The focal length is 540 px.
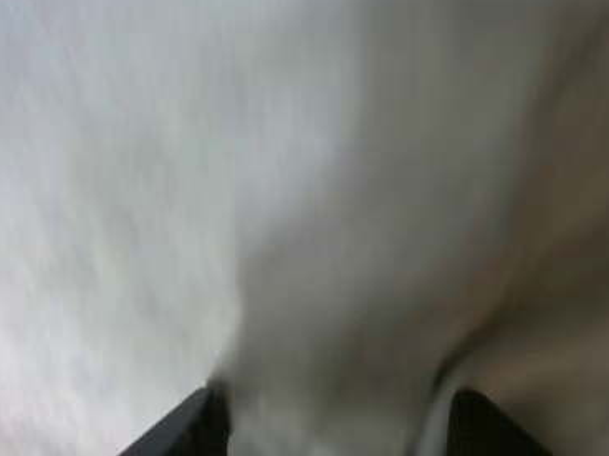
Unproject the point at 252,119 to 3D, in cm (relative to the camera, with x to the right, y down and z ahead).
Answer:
(-0.8, -1.6, 8.1)

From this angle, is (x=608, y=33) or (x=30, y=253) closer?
(x=608, y=33)

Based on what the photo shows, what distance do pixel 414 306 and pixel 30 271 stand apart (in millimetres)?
68

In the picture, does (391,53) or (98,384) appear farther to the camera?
(98,384)

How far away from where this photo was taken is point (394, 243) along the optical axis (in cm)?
8.4

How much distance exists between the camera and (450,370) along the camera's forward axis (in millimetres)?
90

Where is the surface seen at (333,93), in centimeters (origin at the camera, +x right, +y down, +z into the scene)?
(0.4, -2.0, 7.8)

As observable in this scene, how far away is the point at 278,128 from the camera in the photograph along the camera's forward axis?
8.1 centimetres

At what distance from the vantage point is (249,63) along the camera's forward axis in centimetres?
7.8

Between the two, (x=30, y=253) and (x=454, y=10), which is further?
(x=30, y=253)

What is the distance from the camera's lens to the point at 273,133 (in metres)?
0.081

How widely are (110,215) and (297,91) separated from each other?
3.8cm

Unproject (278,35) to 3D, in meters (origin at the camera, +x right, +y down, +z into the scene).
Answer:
(-0.004, -0.027, 0.076)

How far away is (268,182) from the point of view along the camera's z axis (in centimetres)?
8.4

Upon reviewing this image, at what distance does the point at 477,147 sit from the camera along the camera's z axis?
80mm

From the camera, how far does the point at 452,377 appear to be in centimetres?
9.1

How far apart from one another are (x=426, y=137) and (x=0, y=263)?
0.078 metres

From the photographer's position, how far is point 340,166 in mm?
81

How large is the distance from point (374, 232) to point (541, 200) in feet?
0.086

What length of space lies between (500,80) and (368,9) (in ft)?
0.072

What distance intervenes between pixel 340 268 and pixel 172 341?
0.034 m
